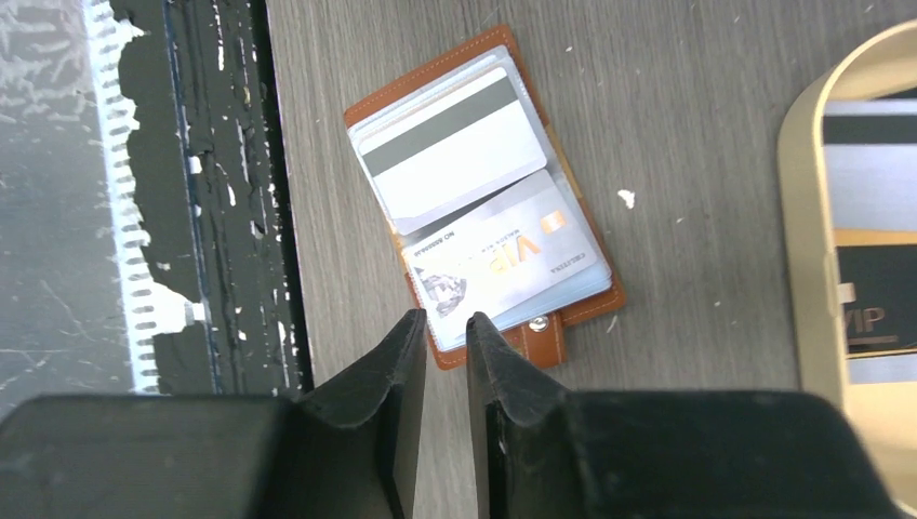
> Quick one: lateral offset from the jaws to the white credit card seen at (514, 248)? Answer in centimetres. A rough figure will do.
Probably 3 cm right.
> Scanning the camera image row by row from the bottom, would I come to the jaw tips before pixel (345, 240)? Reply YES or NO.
YES.
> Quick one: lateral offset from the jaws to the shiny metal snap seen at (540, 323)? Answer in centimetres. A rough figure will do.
Probably 5 cm right.
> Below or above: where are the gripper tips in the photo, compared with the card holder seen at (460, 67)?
The gripper tips appear below the card holder seen at (460, 67) in the photo.
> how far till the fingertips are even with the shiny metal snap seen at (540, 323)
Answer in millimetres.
About 45 mm along the axis.
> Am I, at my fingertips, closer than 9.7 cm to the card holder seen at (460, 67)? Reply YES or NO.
NO.
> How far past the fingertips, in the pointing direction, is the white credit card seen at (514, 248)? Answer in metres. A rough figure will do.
0.08 m.
